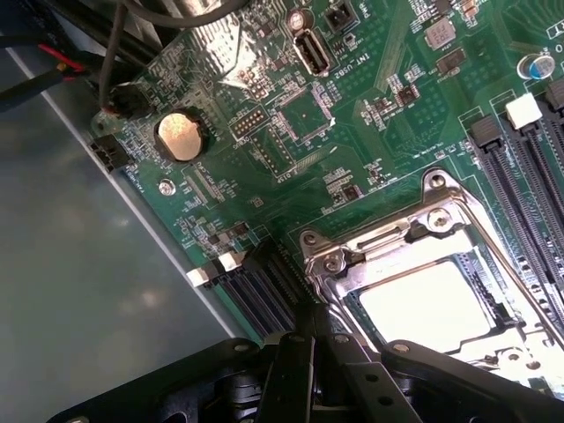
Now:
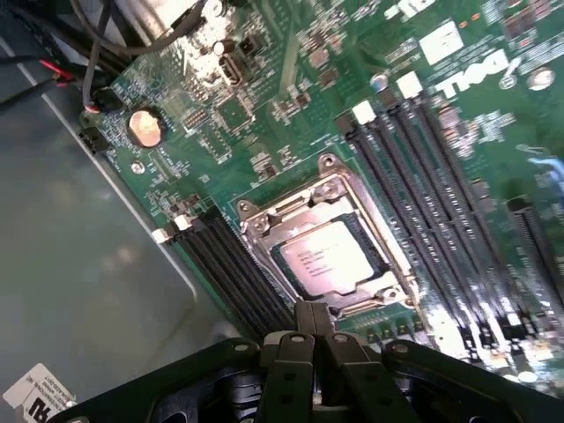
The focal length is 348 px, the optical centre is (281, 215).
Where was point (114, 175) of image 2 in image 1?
[135, 198]
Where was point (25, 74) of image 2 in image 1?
[18, 64]
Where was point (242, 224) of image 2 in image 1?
[307, 261]
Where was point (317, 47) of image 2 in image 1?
[440, 17]
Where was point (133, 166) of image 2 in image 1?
[161, 185]
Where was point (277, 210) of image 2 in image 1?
[359, 245]
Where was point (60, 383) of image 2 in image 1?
out of view
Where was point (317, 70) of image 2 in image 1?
[436, 51]
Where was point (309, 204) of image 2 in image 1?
[406, 239]
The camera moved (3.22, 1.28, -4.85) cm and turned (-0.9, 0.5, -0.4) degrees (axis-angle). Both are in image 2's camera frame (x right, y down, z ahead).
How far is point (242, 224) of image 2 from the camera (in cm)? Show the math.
In image 1: (307, 261)
Lens distortion: small
Corrected for the turn = (307, 261) rotated by (0.9, -0.5, 0.4) degrees = (304, 256)
Disparity in x = 304 - 242 = 62 px
Pixels from centre = 304 - 281 = 23 px
Depth = (focal length × move right - pixels from centre × move ahead) / disparity = (348 × 3.22 - 23 × (-4.85)) / 62 = (1120.56 - (-111.55)) / 62 = 1232.11 / 62 = 19.9 cm
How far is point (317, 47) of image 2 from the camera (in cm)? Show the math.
In image 1: (440, 17)
Lens distortion: small
Corrected for the turn = (440, 17) rotated by (0.9, -0.5, 0.4) degrees = (439, 12)
Disparity in x = 439 - 317 = 122 px
Pixels from centre = 439 - 281 = 158 px
Depth = (focal length × move right - pixels from centre × move ahead) / disparity = (348 × 3.22 - 158 × (-4.85)) / 122 = (1120.56 - (-766.3)) / 122 = 1886.86 / 122 = 15.5 cm
